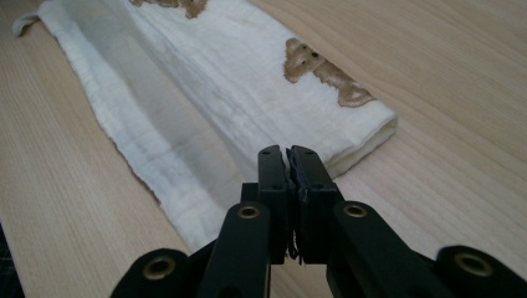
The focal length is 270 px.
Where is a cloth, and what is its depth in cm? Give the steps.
Pixel: (197, 102)
Endpoints: (116, 143), (281, 24)
Size in pixels = sqrt((281 - 116)^2 + (143 - 24)^2) = 203 px
Actual size: about 14.9 cm
Depth = focal length * actual size / size in pixels = 270 * 14.9 / 203 = 19.8 cm
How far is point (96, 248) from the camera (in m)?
0.143
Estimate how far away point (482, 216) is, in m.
0.142
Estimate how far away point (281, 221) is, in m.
0.075
